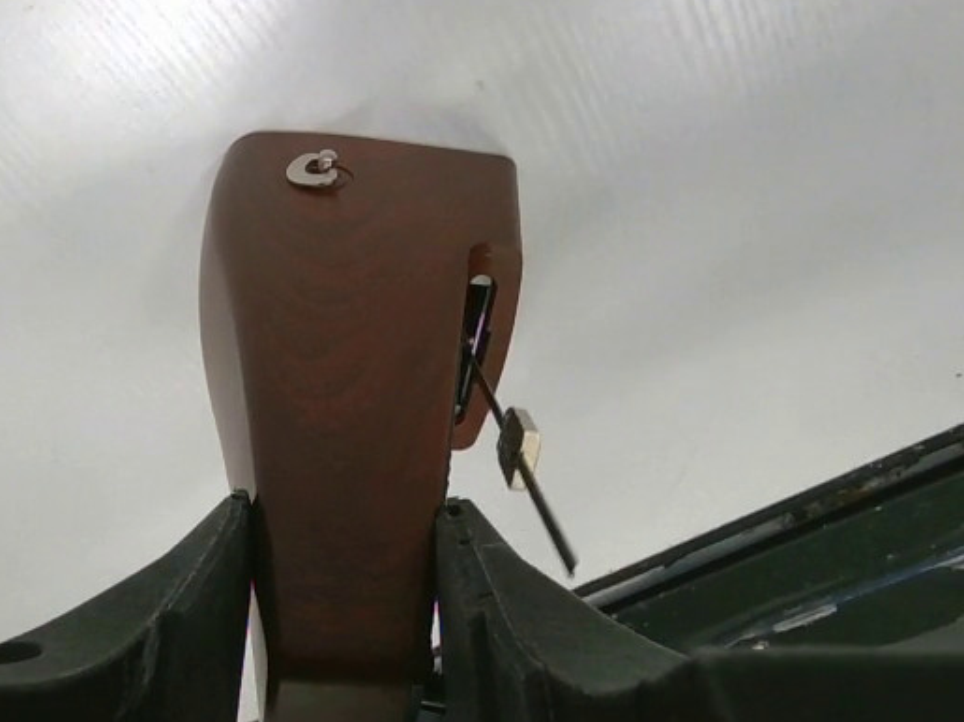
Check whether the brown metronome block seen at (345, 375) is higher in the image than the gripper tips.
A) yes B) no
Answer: A
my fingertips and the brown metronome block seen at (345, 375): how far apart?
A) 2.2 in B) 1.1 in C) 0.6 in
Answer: B
